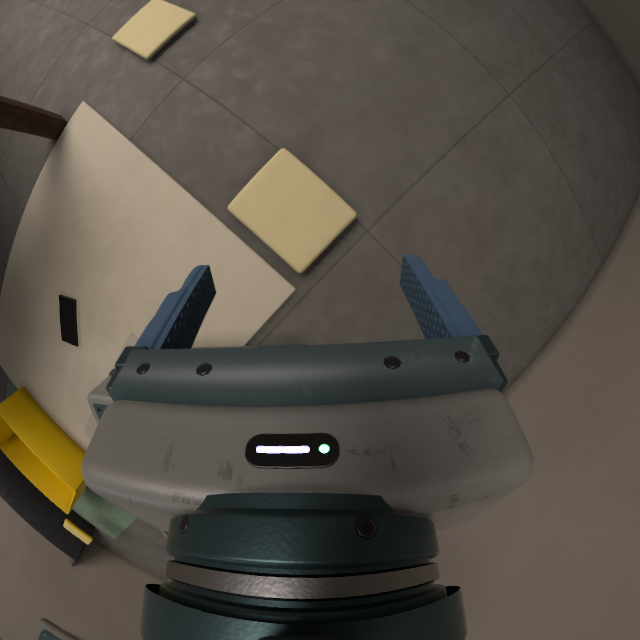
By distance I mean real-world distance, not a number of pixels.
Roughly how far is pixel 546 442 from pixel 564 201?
678 millimetres

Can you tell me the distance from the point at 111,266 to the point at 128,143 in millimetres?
315

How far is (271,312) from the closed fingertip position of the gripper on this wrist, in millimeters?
485

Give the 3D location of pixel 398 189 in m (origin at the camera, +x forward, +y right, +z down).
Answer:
(0.570, 0.173, -0.288)

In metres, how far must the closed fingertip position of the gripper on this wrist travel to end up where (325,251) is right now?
0.463

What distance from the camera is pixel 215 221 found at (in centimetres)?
56.9

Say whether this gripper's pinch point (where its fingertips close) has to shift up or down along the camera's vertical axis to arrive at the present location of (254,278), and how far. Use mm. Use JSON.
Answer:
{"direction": "up", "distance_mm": 64}

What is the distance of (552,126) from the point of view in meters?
0.502

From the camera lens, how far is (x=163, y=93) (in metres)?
0.467

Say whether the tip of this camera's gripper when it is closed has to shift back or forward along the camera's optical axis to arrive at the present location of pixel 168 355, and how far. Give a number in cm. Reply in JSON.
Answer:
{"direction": "back", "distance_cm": 8.5}

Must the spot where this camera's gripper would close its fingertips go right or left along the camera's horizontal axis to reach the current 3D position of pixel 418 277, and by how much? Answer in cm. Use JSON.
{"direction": "right", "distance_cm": 5.7}

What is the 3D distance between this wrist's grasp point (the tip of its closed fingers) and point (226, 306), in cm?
50.9

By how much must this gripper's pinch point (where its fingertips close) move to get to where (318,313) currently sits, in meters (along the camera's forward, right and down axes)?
(0.487, 0.005, 0.012)

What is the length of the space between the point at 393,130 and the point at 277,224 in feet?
1.119

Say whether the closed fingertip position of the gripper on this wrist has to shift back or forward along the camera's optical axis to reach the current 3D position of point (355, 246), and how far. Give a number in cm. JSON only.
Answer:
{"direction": "forward", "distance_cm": 44.5}

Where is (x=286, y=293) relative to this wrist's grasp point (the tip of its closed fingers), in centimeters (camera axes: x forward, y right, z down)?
(46.2, -6.6, -3.1)

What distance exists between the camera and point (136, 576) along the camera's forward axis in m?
1.044

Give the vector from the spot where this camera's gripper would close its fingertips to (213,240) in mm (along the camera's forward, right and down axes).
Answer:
(420, -226, -147)

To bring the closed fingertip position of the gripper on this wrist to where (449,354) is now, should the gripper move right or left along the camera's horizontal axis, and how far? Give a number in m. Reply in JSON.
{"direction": "right", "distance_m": 0.044}

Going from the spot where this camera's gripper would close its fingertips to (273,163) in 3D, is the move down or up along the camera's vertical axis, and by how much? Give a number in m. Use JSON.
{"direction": "up", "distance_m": 0.295}
